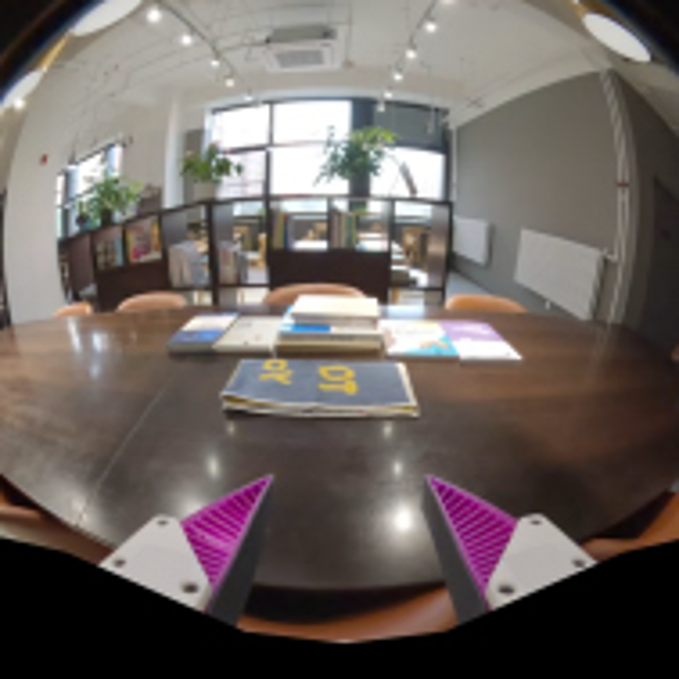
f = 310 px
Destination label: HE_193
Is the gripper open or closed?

The gripper is open.

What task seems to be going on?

Picking up or arranging items on a table

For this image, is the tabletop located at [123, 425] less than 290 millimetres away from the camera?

no

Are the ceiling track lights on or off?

Switched on

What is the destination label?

HE_193

